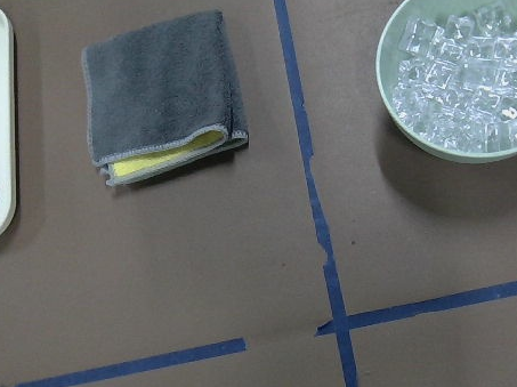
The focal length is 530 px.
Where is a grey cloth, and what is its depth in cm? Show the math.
Location: (161, 81)
Opposite edges: (88, 116), (238, 79)
Size in the image = √((238 − 88)² + (116 − 79)²) = 154 px
Real size ≈ 12.5 cm
Depth = focal length × real size ÷ size in the image = 530 × 12.5 ÷ 154 = 43.0 cm
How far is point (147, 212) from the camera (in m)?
0.42
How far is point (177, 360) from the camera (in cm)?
39.3
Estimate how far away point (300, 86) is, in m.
0.42
